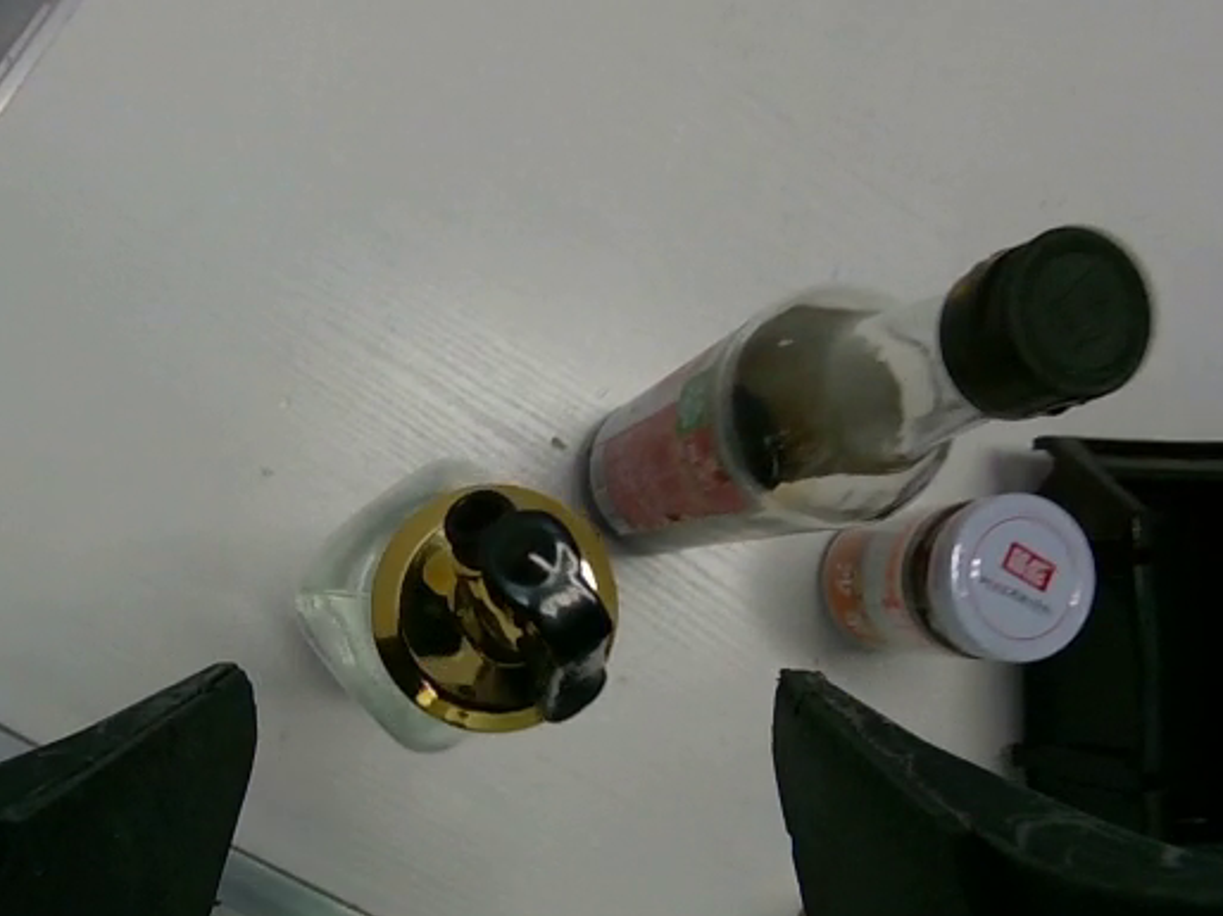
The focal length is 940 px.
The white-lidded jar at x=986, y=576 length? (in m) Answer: 0.106 metres.
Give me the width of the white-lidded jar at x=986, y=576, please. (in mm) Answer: 54 millimetres.
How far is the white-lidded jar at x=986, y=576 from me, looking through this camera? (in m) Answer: 0.331 metres.
